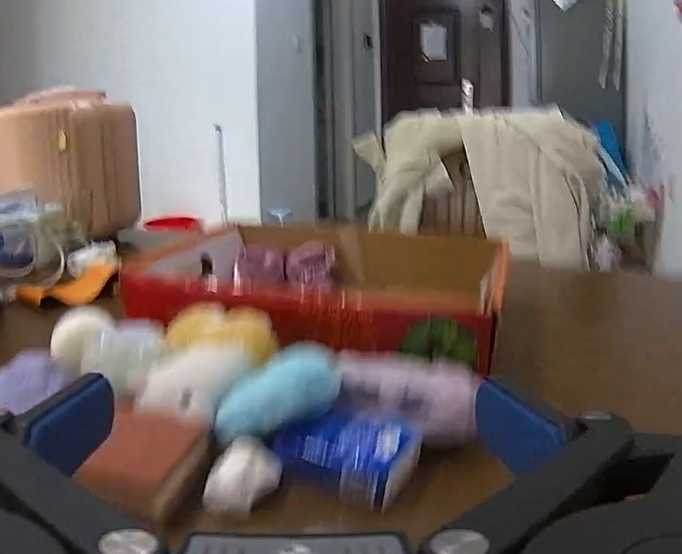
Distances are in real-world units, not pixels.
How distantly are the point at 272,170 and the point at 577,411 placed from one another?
9.857 feet

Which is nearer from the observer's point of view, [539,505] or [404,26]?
[539,505]

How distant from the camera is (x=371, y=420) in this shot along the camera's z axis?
334 mm

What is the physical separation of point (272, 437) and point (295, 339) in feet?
0.414

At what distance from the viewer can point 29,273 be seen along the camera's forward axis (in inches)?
27.85

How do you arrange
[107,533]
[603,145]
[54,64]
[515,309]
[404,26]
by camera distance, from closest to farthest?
[107,533] → [515,309] → [603,145] → [54,64] → [404,26]

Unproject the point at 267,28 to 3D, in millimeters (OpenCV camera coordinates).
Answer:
(-400, -1406, 2962)

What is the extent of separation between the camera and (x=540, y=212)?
116.0cm

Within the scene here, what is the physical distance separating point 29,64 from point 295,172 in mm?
2115

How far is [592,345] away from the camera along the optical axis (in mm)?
488

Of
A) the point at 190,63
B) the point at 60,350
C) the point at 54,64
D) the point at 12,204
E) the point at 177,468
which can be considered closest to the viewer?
the point at 177,468

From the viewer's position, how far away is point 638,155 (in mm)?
2333

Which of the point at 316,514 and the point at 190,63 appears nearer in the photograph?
the point at 316,514

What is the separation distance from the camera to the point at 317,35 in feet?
12.467

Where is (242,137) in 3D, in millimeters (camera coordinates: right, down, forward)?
(-545, -773, 3035)

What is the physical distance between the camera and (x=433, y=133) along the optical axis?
1273mm

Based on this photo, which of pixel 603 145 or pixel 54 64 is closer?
pixel 603 145

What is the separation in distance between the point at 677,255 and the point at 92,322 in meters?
1.732

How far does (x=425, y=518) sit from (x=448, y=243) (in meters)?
0.369

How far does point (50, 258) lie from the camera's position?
740 mm

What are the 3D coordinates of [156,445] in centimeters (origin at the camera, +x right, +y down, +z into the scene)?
(-10.1, 9.5, 29.4)

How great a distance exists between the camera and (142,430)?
1.006ft

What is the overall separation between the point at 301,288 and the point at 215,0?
278.9cm
